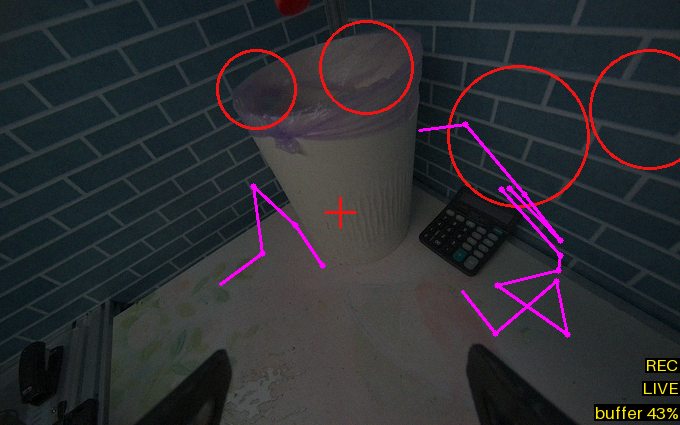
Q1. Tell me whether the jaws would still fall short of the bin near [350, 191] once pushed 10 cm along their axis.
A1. yes

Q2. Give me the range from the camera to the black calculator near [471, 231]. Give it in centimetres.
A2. about 44.9 cm

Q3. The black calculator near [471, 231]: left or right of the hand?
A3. right

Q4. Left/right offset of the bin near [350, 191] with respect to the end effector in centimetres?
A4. 1.0 cm to the right

